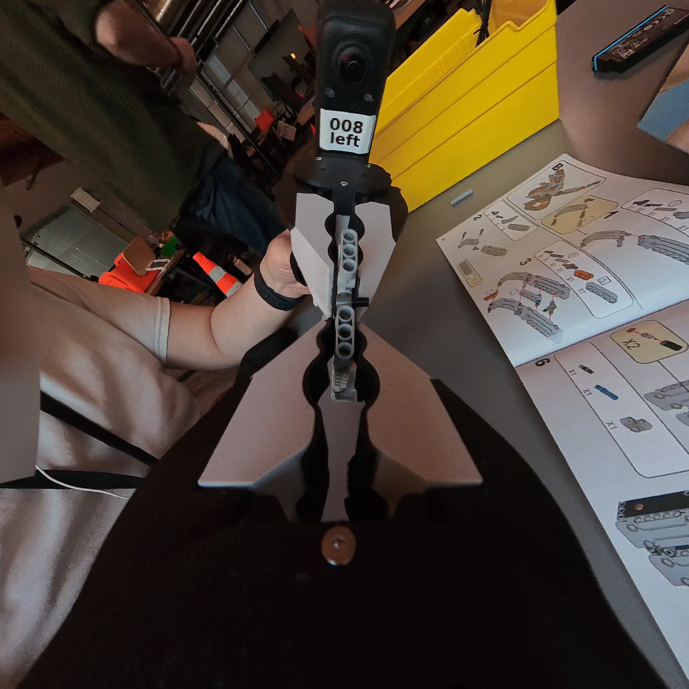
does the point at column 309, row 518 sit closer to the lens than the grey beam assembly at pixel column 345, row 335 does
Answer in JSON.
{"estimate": false}

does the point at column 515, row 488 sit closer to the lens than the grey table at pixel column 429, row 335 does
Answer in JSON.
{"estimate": true}

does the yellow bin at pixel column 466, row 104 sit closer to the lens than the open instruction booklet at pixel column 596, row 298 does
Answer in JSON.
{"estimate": false}

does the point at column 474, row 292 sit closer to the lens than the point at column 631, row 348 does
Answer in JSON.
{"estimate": false}

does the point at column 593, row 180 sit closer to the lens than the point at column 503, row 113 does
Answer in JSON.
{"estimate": true}

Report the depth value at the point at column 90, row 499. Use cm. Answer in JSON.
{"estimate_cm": 27.0}

